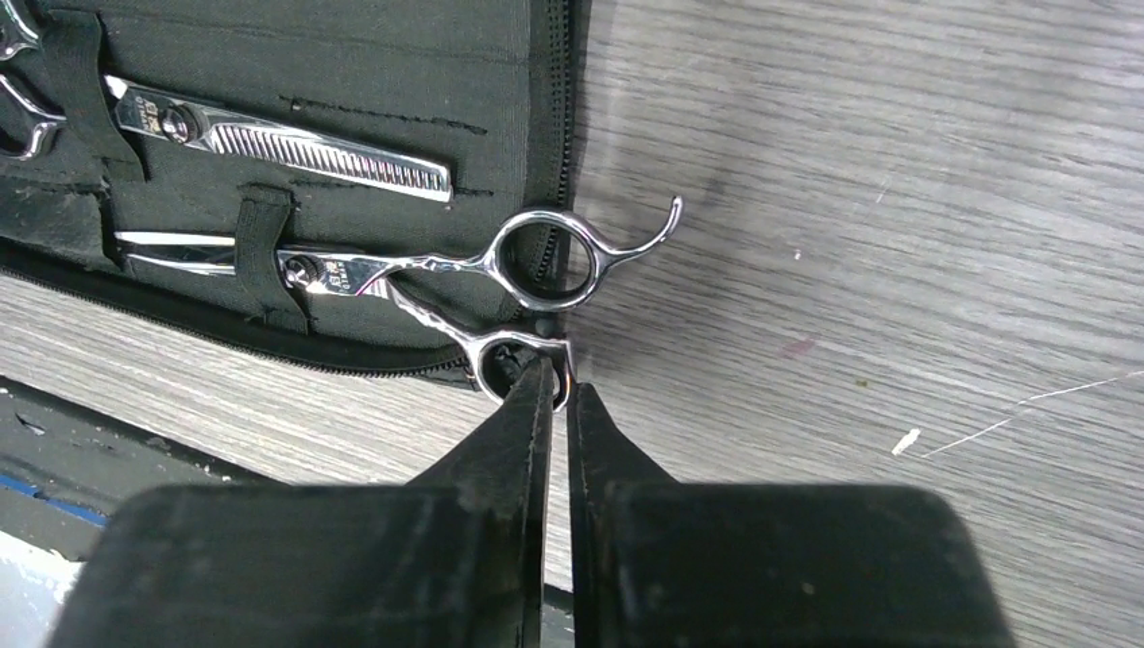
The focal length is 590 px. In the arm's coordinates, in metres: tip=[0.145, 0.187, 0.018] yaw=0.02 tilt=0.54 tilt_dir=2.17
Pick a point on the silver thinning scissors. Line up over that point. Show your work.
Silver thinning scissors: at (157, 114)
Where the gripper would land: (570, 381)
Error right in the image: about -0.109 m
Error up in the image: about 0.064 m
Image right, in the arm's axes = (cos(yaw), sin(yaw)) = (cos(0.02), sin(0.02)) = (1.000, 0.020)
Image up, in the arm's axes = (-sin(yaw), cos(yaw)) = (-0.020, 1.000)
Move = error right * image right + error up * image up = -0.109 * (1.000, 0.020) + 0.064 * (-0.020, 1.000) = (-0.110, 0.062) m
New position = tip + move = (0.145, 0.187) + (-0.110, 0.062) = (0.035, 0.249) m
Length of the move = sqrt((-0.110)^2 + 0.062^2) = 0.126 m
Lined up to begin with (within 0.02 m)? 0.126 >= 0.02, so no
